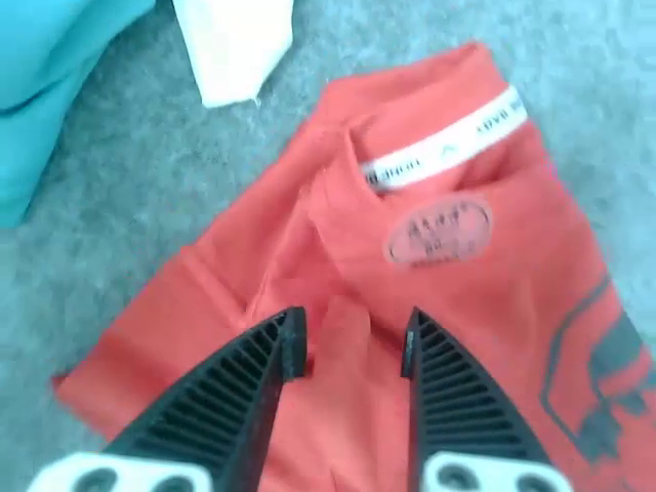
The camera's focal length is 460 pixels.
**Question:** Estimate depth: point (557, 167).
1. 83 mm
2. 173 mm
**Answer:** 2

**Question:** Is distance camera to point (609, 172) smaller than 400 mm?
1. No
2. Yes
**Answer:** 2

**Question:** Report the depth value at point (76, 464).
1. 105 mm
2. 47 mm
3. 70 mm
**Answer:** 3

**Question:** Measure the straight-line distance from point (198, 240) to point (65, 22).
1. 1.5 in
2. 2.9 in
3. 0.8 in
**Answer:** 2

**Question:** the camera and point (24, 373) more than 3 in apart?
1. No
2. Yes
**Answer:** 2

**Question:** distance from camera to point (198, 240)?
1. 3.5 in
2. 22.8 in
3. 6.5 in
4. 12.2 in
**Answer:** 3

